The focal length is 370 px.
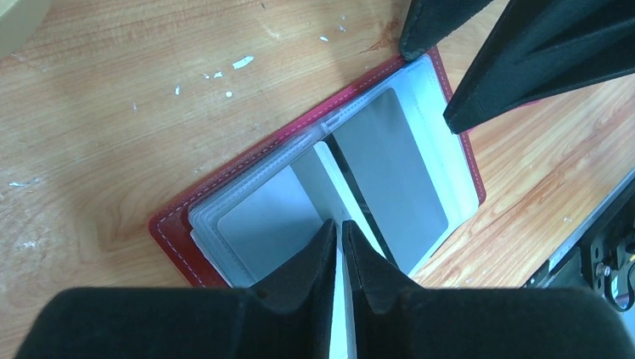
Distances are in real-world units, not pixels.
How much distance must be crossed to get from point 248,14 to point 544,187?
9.67 inches

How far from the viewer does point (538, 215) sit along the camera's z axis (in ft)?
0.88

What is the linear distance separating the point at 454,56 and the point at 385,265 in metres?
0.15

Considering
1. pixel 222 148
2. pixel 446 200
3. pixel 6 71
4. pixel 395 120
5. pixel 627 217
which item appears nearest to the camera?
pixel 6 71

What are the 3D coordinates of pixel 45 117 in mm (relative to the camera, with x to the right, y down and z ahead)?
(-81, -18, 112)

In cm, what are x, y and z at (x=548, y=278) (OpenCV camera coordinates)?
(19.1, 8.2, 29.0)

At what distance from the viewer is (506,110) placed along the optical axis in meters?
0.14

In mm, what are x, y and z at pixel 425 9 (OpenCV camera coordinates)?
(46, -72, 154)

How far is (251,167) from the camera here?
0.14 m

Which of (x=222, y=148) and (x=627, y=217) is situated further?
(x=627, y=217)

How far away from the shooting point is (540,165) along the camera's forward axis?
0.854 feet

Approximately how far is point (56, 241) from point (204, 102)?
0.07 meters

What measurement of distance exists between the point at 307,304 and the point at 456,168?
14.9cm

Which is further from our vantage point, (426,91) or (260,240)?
(426,91)

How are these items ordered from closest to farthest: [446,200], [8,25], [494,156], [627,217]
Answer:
[8,25], [446,200], [494,156], [627,217]

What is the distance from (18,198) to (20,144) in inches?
0.62

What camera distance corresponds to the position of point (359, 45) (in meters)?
0.17

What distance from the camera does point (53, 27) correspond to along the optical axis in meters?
0.11

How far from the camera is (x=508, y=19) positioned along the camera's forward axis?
0.11 meters

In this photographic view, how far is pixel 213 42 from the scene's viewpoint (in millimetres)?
134

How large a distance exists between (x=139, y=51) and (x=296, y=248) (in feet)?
0.29

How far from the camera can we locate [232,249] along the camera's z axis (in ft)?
0.43

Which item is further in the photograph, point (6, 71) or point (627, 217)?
point (627, 217)
